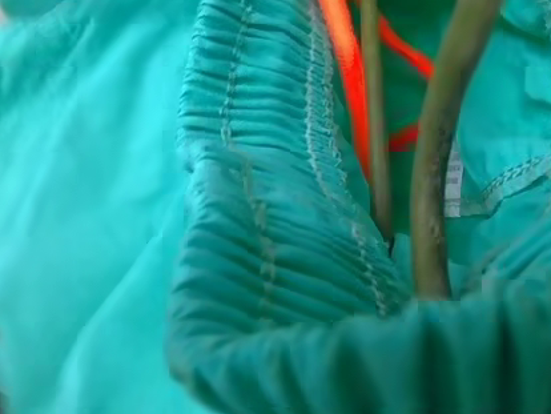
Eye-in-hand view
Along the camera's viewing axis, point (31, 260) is 19.7 cm out.
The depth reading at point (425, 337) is 6.2 cm.
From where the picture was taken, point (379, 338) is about 6.2 cm away.
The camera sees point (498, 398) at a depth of 6.4 cm.
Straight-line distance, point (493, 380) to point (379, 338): 1.6 cm.
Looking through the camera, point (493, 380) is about 6.3 cm away.
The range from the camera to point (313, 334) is 6.6 cm.
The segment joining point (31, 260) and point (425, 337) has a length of 17.1 cm.
